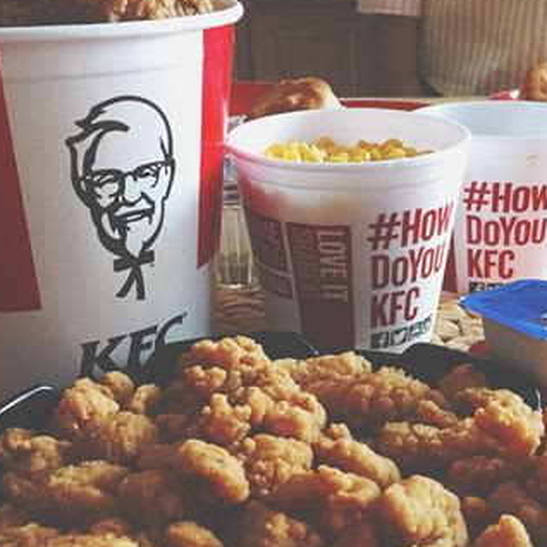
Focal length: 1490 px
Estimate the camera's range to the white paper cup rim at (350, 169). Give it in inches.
About 23in.

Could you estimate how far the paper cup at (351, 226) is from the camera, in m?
About 0.60m.

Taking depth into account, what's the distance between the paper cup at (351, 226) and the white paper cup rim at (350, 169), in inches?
approx 1in

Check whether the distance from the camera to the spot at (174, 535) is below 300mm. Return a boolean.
False

